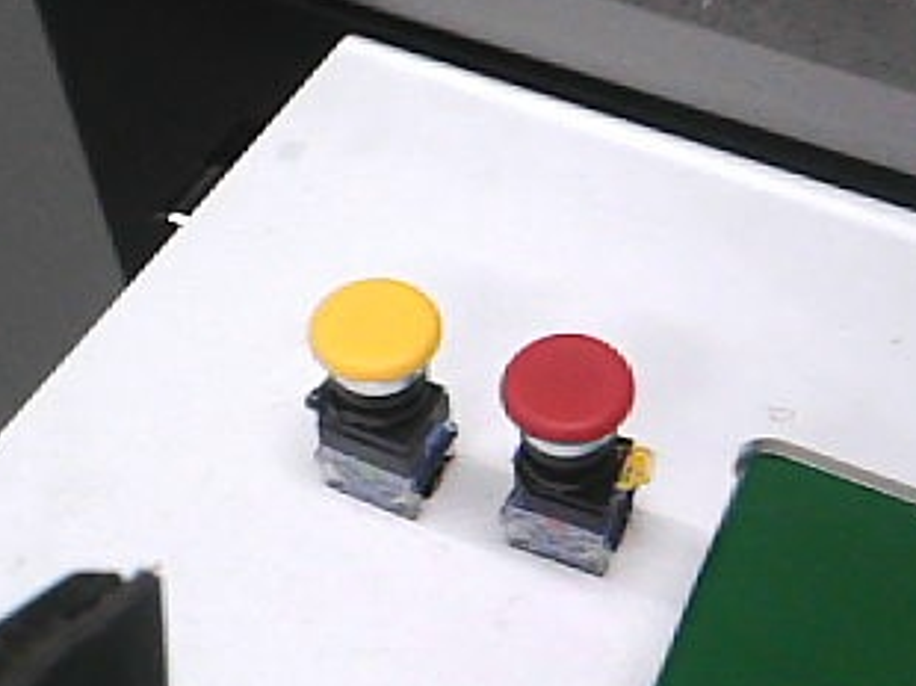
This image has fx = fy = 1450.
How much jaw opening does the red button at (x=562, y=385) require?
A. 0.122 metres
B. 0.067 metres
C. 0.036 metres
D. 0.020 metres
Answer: C. 0.036 metres
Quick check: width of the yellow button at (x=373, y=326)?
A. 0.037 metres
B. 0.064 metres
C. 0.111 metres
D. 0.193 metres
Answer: A. 0.037 metres
